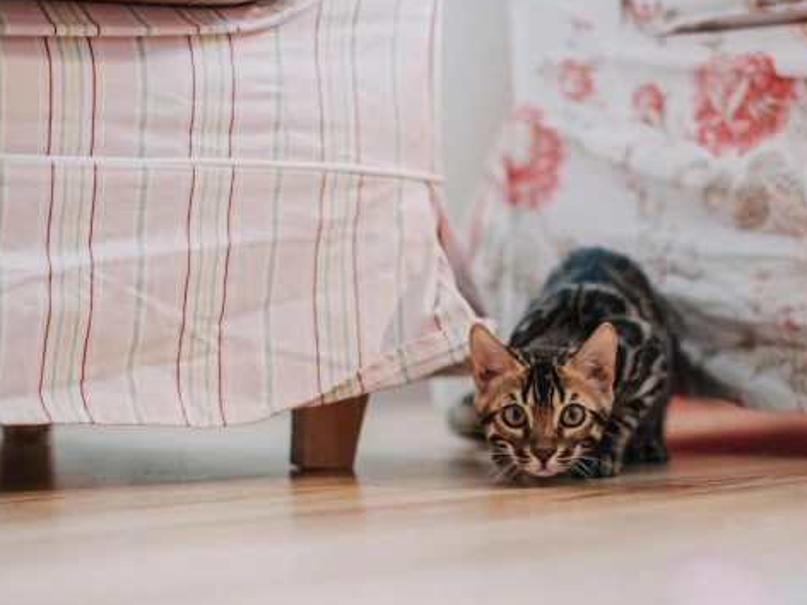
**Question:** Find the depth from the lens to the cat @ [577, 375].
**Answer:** 1095 millimeters

